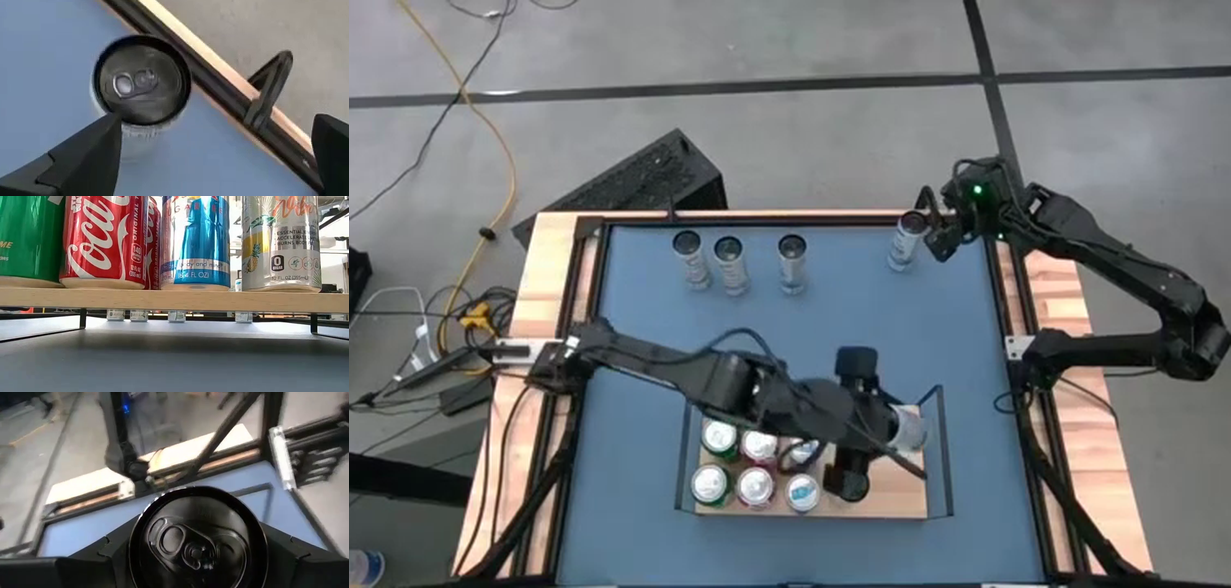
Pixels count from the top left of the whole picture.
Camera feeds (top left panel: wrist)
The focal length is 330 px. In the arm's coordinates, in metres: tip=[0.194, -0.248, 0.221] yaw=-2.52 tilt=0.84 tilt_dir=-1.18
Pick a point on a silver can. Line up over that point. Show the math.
Silver can: at (141, 87)
Where the gripper would land: (144, 194)
Offset right in the image ≈ -0.022 m
Offset up in the image ≈ 0.039 m
Image right, in the arm's axes = (cos(yaw), sin(yaw)) = (cos(-2.52), sin(-2.52)) = (-0.813, -0.582)
Image up, in the arm's axes = (-sin(yaw), cos(yaw)) = (0.582, -0.813)
Move = offset right × image right + offset up × image up = -0.022 × (-0.813, -0.582) + 0.039 × (0.582, -0.813) = (0.041, -0.019) m
Goal = tip + move = (0.194, -0.248) + (0.041, -0.019) = (0.235, -0.267) m
Distance to move = √(0.041² + (-0.019)²) = 0.045 m
Lined up before moving (within 0.02 m)? 0.045 ≥ 0.02, so no
